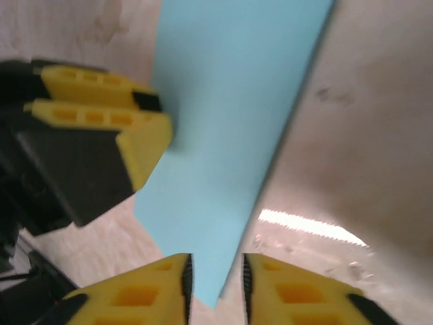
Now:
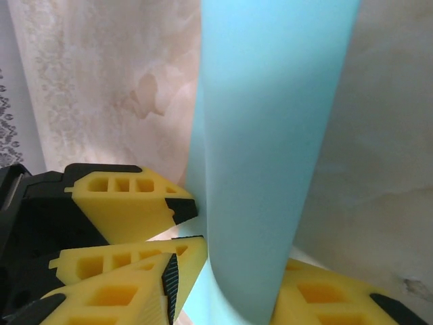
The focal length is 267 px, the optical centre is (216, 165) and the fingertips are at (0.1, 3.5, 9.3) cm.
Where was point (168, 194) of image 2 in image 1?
[134, 88]
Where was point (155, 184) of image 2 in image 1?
[122, 82]
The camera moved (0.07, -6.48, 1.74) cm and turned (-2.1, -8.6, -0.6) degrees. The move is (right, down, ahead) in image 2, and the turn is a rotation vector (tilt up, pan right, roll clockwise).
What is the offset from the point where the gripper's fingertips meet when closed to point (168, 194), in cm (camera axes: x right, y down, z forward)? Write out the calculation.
Same point in image 1: (134, 88)
Lens distortion: small
With the camera's turn undone = (134, 88) rotated by (2.1, 8.6, 0.6) degrees = (176, 79)
Disparity in y = 79 − 194 = -115 px
Pixels from centre = 79 − 165 = -86 px
Depth = (focal length × move down − pixels from centre × move ahead) ÷ disparity = (267 × (-6.48) − (-86) × 1.74) ÷ (-115) = (-1730.16 − (-149.64)) ÷ (-115) = -1580.52 ÷ (-115) = 13.7 cm
Right of the camera = (x − centre x) × depth ÷ focal length = (168 − 216) × 13.7 ÷ 267 = -2.5 cm
Down from the camera = (y − centre y) × depth ÷ focal length = (194 − 165) × 13.7 ÷ 267 = 1.5 cm
From the fingertips = (right, down, depth) − fingertips = (-2.5, 1.5, 13.7) − (0.1, 3.5, 9.3) = (-2.6, -2.0, 4.4) cm
Would the fingertips close on that exact spot? no
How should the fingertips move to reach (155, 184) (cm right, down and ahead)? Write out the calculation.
Same point in image 1: (122, 82)
Lens distortion: small
With the camera's turn undone = (122, 82) rotated by (2.1, 8.6, 0.6) degrees = (165, 74)
Disparity in y = 74 − 184 = -110 px
Pixels from centre = 74 − 165 = -91 px
Depth = (focal length × move down − pixels from centre × move ahead) ÷ disparity = (267 × (-6.48) − (-91) × 1.74) ÷ (-110) = (-1730.16 − (-158.34)) ÷ (-110) = -1571.82 ÷ (-110) = 14.3 cm
Right of the camera = (x − centre x) × depth ÷ focal length = (155 − 216) × 14.3 ÷ 267 = -3.3 cm
Down from the camera = (y − centre y) × depth ÷ focal length = (184 − 165) × 14.3 ÷ 267 = 1.0 cm
From the fingertips = (right, down, depth) − fingertips = (-3.3, 1.0, 14.3) − (0.1, 3.5, 9.3) = (-3.4, -2.5, 5.0) cm
Would the fingertips close on that exact spot? no
